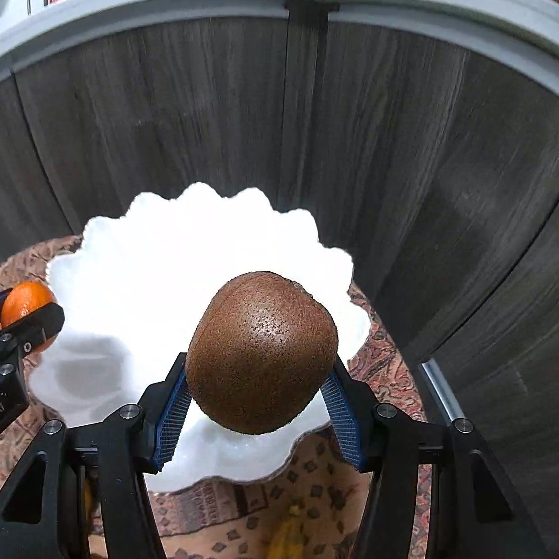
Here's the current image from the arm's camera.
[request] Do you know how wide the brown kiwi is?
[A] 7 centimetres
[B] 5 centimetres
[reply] B
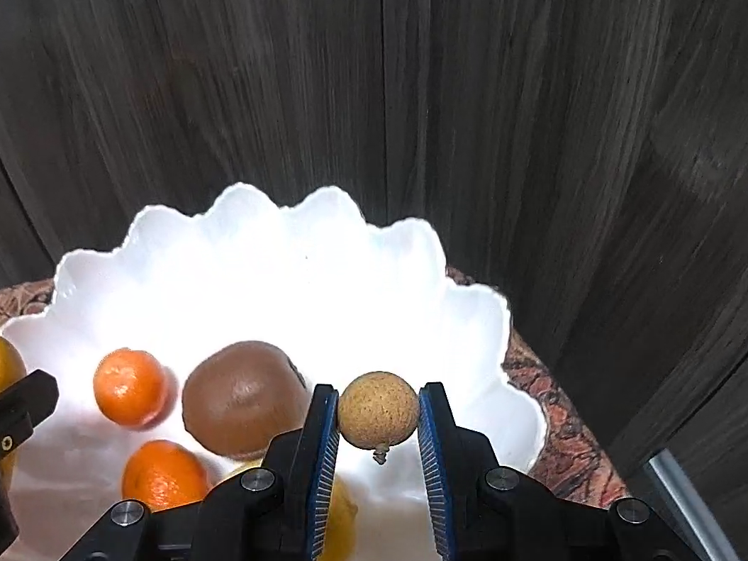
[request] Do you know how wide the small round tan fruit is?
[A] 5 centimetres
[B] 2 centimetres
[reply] B
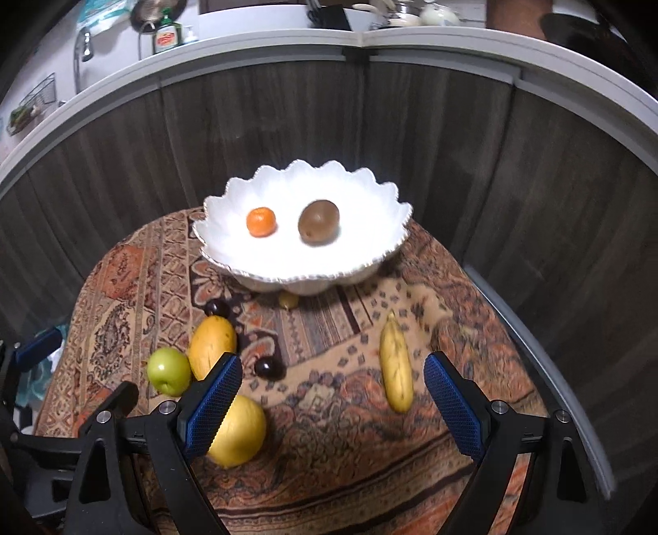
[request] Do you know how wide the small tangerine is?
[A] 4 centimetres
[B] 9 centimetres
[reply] A
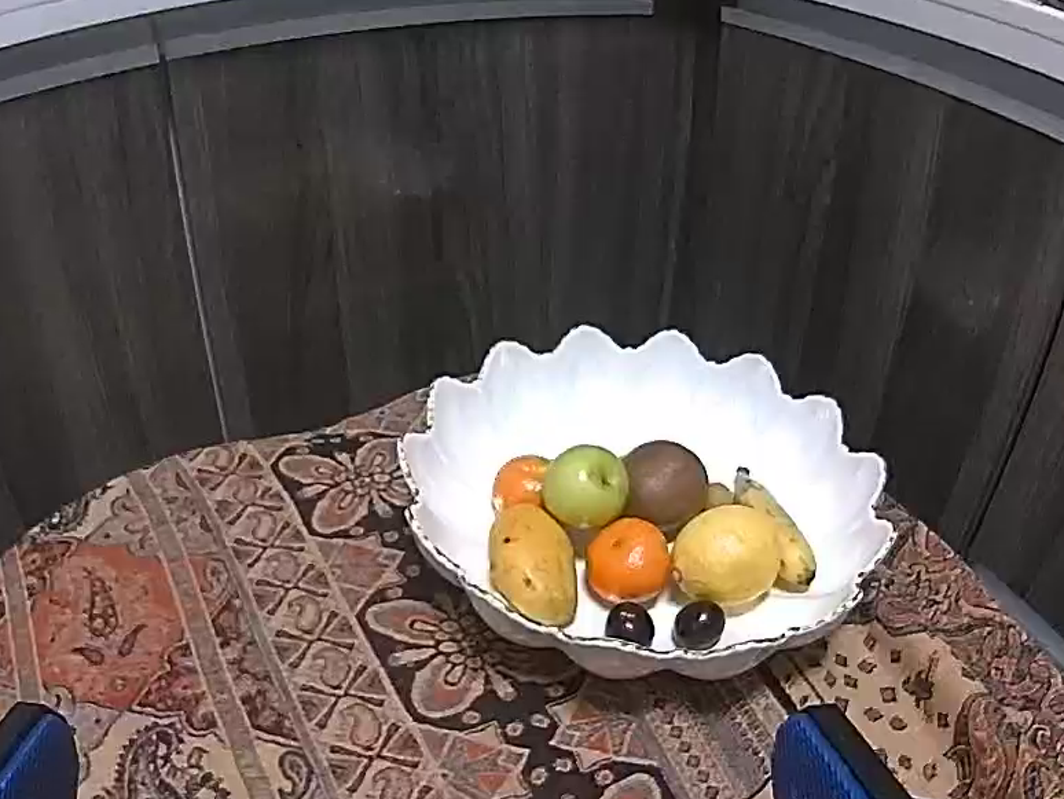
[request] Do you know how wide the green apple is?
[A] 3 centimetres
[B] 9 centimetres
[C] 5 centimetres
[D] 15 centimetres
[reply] C
